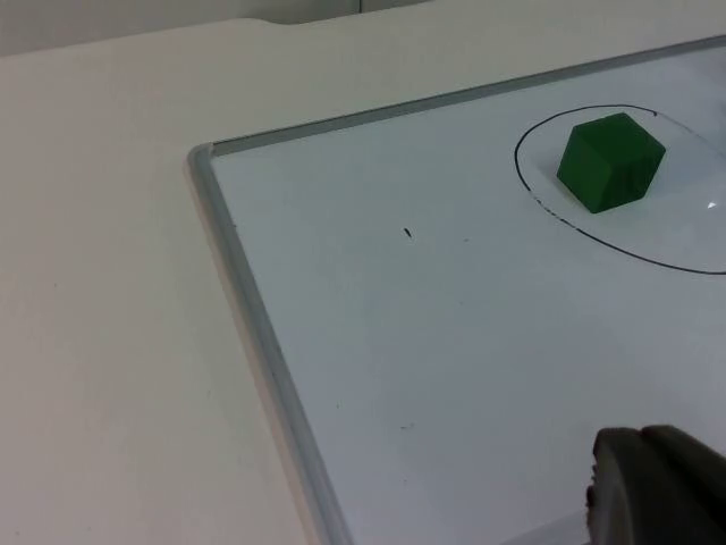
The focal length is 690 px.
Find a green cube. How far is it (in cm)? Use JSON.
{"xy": [610, 159], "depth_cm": 51.0}
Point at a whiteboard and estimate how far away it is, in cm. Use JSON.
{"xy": [457, 323], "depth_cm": 47.2}
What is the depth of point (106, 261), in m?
0.498
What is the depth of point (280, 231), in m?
0.523
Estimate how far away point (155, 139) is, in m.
0.587
